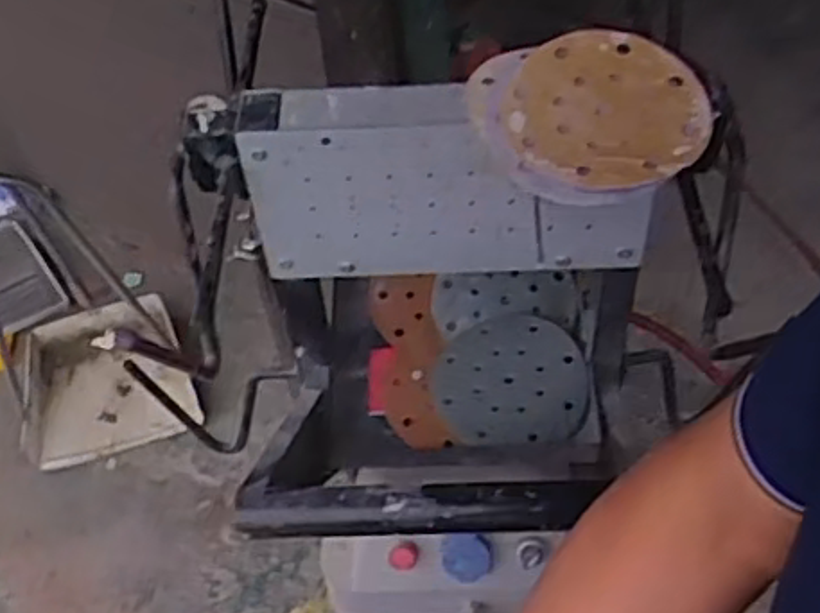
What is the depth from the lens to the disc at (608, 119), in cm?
70.5
